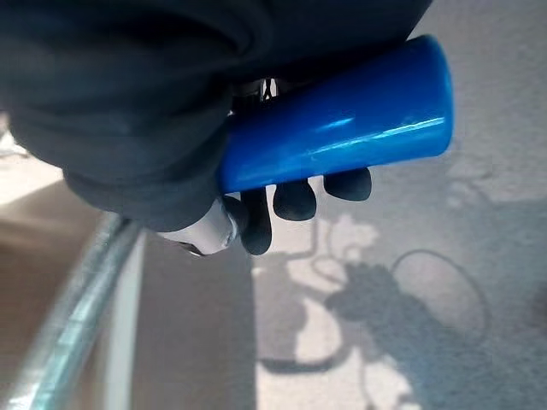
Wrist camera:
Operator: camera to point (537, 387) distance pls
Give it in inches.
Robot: around 13.3 inches
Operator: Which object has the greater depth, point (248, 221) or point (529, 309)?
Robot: point (529, 309)
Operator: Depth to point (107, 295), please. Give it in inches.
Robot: around 4.8 inches
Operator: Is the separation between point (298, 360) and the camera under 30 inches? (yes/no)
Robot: yes
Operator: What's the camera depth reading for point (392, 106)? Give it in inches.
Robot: around 2.9 inches
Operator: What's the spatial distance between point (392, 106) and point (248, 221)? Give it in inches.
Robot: around 3.1 inches
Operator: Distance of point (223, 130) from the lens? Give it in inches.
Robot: around 2.9 inches
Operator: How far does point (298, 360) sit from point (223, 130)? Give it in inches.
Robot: around 18.5 inches
